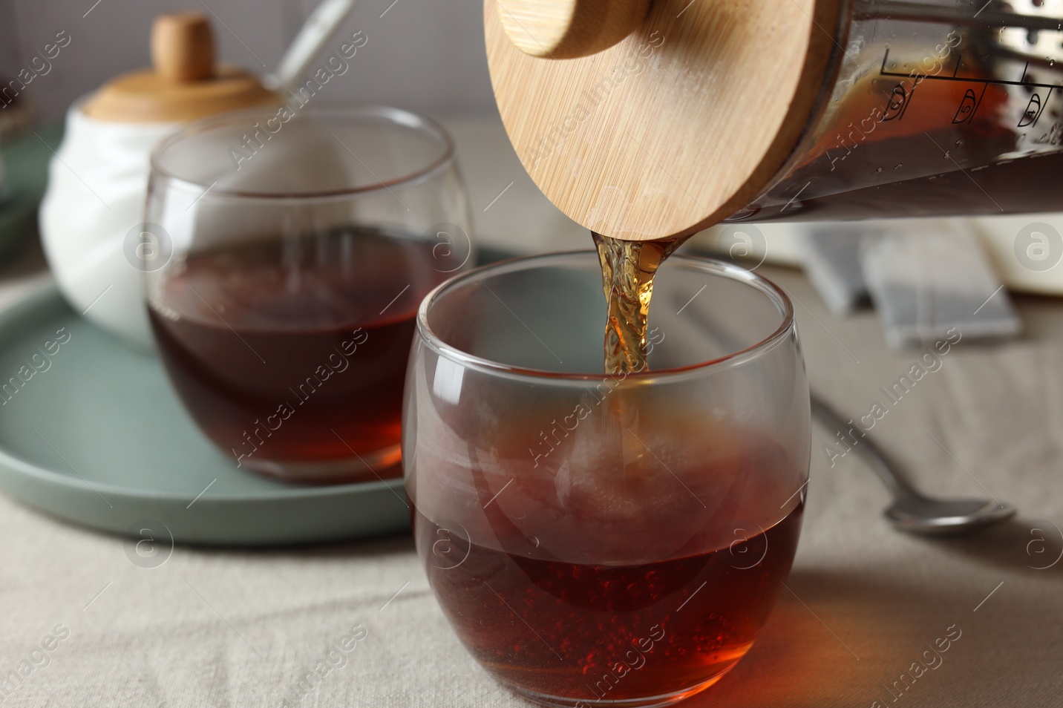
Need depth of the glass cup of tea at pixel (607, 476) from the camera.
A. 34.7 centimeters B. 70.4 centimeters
A
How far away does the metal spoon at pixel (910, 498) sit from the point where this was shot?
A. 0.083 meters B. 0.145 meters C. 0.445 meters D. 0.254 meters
C
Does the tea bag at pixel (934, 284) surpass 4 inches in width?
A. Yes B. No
B
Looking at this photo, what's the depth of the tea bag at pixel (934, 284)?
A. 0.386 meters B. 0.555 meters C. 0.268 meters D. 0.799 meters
B
